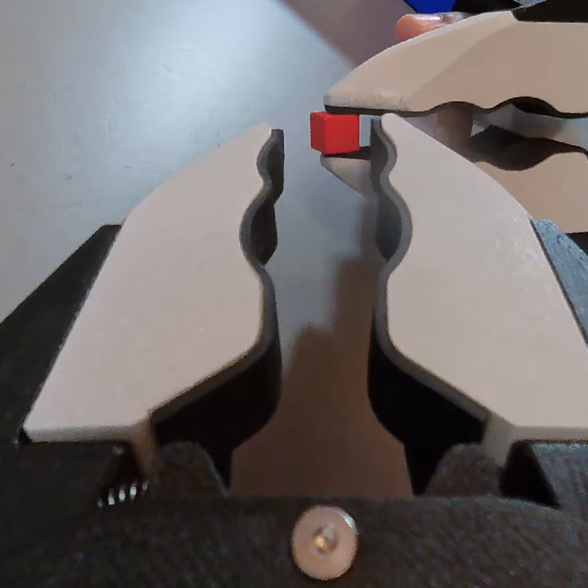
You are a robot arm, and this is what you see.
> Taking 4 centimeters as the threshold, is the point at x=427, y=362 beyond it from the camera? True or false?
True
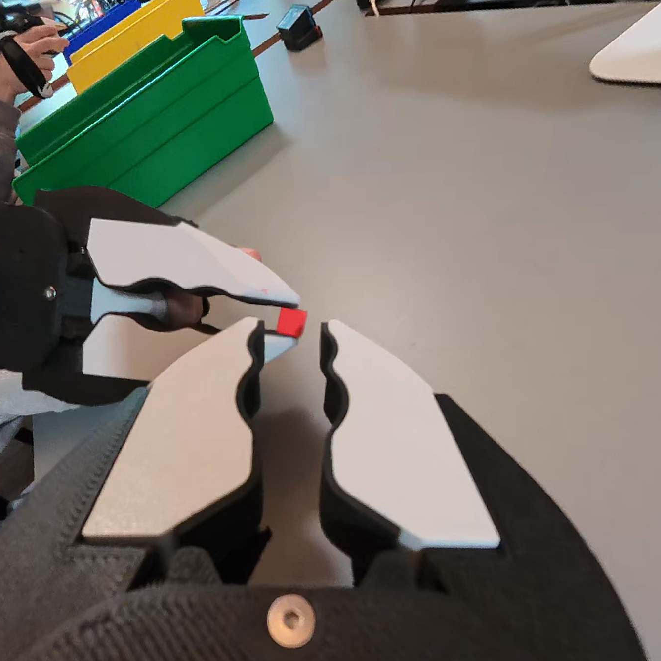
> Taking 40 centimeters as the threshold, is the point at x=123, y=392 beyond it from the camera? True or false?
False
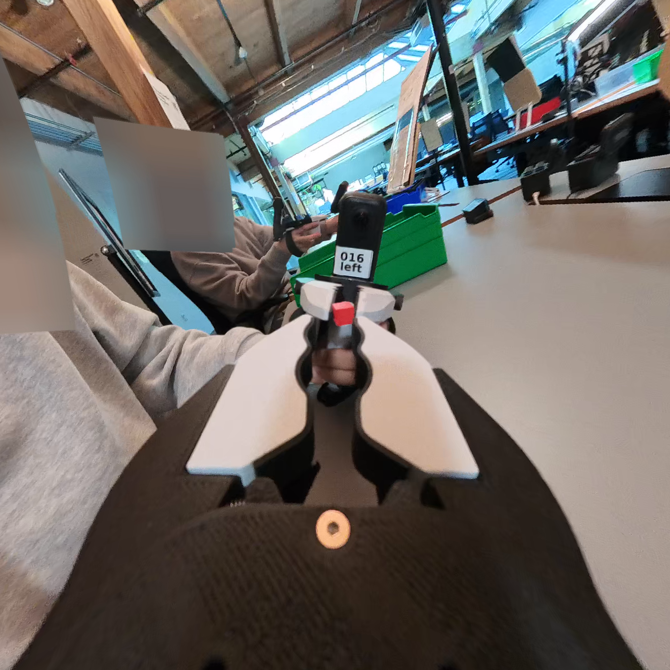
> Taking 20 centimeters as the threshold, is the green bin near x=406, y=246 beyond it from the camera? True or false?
True
